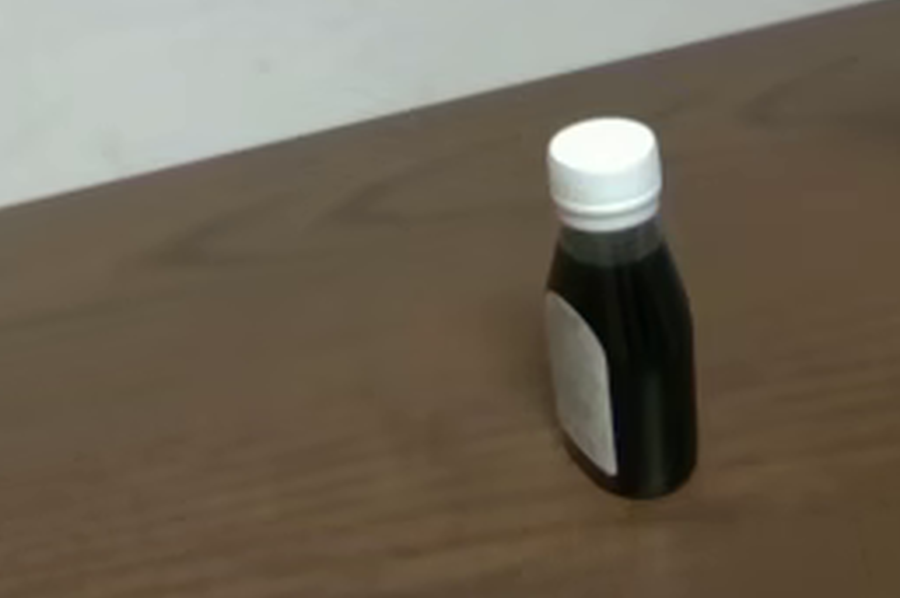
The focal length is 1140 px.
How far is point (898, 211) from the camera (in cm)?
46.0
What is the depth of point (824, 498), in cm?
33.4
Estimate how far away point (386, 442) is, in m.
0.39
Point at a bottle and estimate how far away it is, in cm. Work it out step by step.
Pixel: (614, 305)
Edges: (546, 313), (686, 306)
Size in the image = √((686 − 546)² + (313 − 306)²) = 140 px
Physical size ≈ 3.9 cm
Distance from the camera = focal length × physical size ÷ size in the image = 1140 × 3.9 ÷ 140 = 31.8 cm
